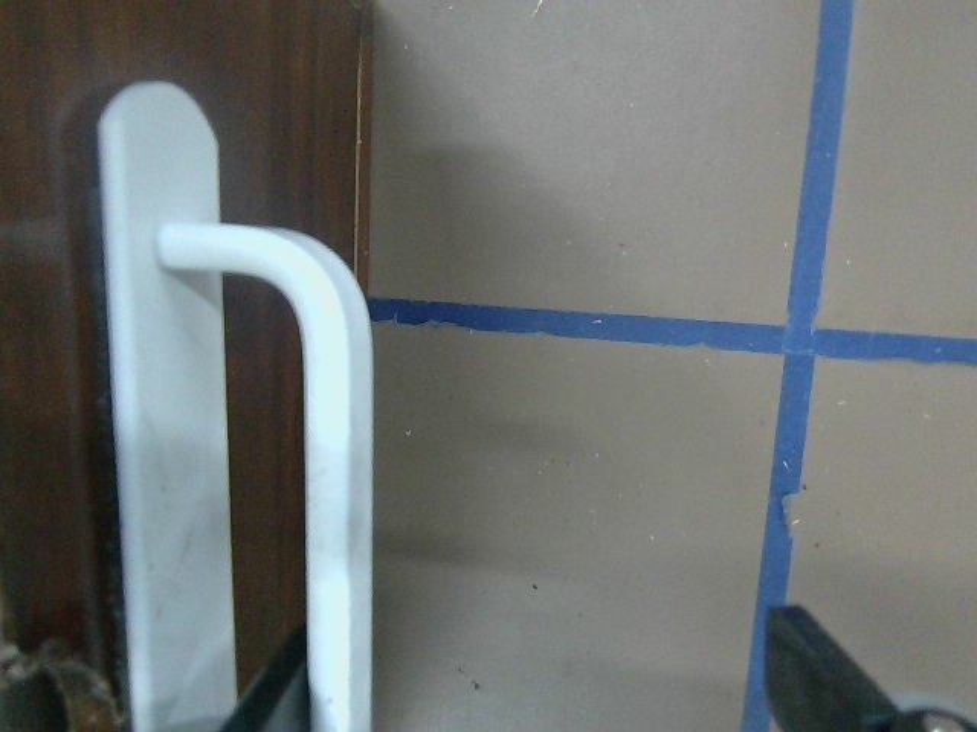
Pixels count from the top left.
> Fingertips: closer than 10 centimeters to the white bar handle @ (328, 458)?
yes
